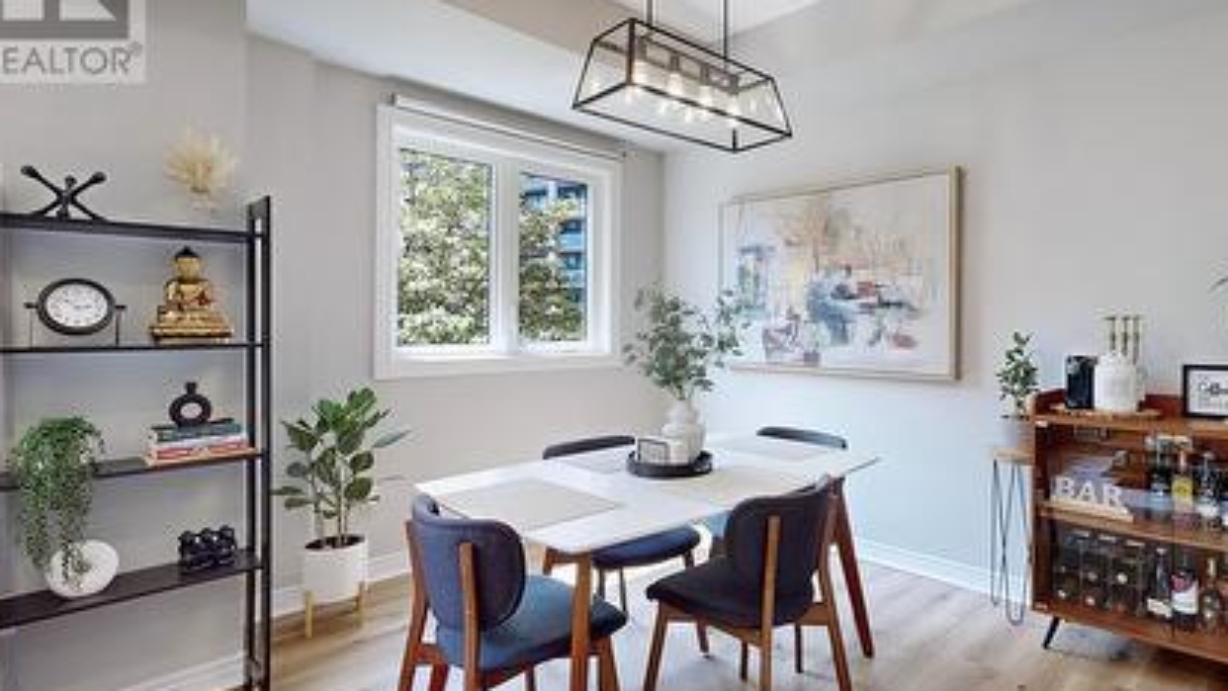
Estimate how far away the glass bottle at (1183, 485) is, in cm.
262.4
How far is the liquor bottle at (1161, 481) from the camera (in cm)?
267.8
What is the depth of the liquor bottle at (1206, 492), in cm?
258.2
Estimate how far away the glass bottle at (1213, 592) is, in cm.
255.1
